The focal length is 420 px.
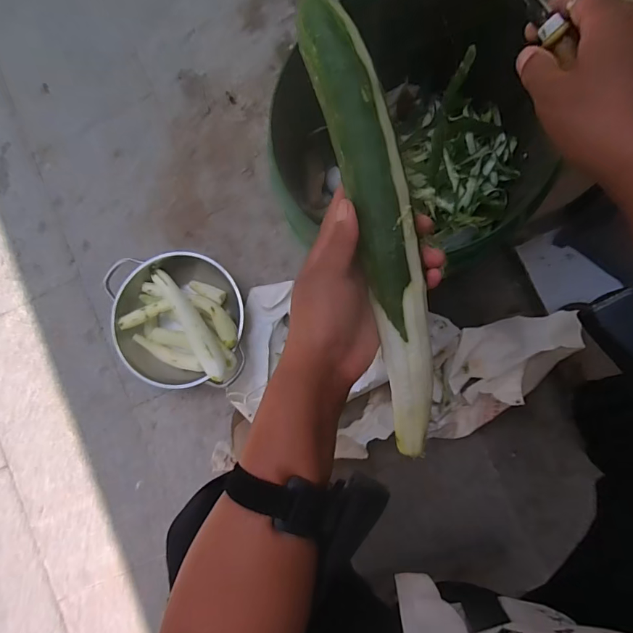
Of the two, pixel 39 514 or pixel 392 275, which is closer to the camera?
pixel 392 275

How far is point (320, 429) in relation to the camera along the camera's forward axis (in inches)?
11.01

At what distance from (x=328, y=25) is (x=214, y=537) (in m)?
0.347

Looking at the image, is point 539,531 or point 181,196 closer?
point 539,531

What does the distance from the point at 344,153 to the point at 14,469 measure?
90.9cm

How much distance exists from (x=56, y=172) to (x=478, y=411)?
3.084 feet

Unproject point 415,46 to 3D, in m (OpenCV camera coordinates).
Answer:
(0.119, -0.324, 0.553)

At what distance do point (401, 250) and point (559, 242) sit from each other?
530 mm

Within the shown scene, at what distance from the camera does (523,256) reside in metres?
0.696

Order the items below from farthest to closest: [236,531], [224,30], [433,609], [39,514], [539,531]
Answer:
1. [224,30]
2. [39,514]
3. [539,531]
4. [433,609]
5. [236,531]

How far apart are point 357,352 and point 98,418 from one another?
0.701 m

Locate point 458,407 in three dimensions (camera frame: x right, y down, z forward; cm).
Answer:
(24.1, 16.1, 70.2)

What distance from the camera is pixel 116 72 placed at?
0.894 metres

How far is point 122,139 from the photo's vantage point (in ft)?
2.832

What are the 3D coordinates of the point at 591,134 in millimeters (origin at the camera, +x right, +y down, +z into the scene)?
(165, -107, 271)

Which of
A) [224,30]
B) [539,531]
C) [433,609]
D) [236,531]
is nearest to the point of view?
[236,531]

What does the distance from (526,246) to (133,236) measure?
0.718 metres

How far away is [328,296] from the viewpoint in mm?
274

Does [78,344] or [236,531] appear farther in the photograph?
[78,344]

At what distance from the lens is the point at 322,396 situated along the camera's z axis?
27.8 centimetres

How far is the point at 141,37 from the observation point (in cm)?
90.7

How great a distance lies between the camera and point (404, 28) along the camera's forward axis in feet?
1.755

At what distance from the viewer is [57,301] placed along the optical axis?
0.839m
